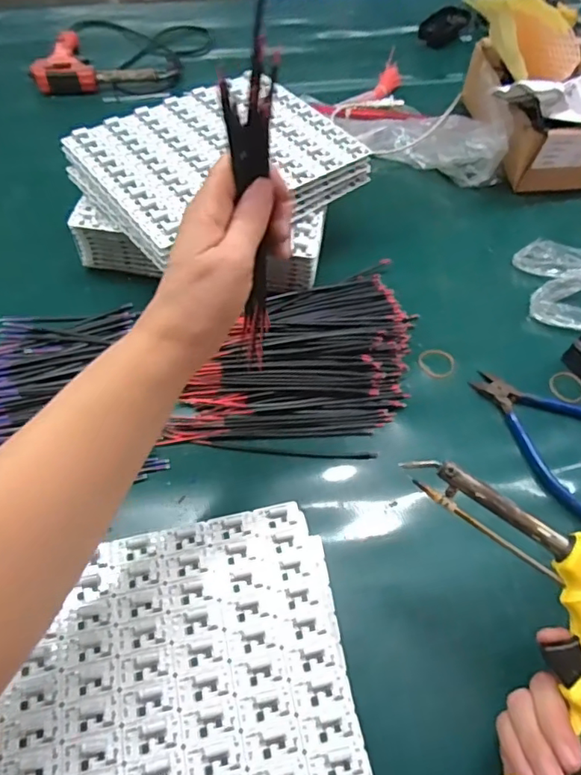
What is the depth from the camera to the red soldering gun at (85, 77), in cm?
83.8
